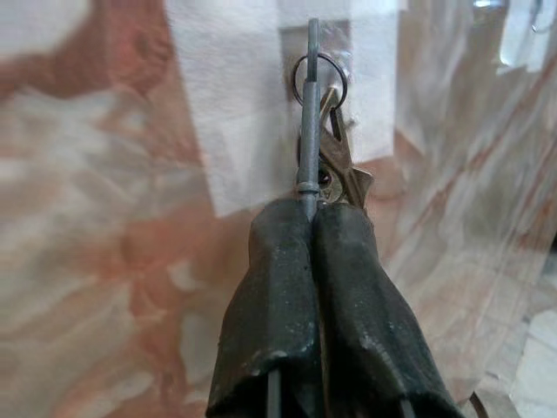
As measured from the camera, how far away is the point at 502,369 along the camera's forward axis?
977 mm

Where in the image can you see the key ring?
[319, 77]

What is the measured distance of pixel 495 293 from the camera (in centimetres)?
49.4

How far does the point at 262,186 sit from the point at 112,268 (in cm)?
5.6

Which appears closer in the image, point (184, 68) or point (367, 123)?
point (184, 68)

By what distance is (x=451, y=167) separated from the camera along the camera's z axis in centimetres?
23.5

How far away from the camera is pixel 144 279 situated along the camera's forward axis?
0.366 feet

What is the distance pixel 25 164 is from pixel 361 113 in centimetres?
12.0

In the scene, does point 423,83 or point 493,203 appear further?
point 493,203

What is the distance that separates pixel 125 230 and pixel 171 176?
0.81 inches

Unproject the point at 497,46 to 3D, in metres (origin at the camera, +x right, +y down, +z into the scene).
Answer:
(0.133, -0.102, 0.216)

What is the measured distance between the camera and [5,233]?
8.3 cm

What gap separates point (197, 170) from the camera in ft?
0.361

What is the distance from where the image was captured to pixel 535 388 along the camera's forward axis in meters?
0.934

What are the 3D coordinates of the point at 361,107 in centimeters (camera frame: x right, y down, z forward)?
(3.4, -4.4, 14.8)

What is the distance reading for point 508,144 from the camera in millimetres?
300

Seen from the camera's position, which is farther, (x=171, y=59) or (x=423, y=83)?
(x=423, y=83)

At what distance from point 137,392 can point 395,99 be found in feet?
0.529
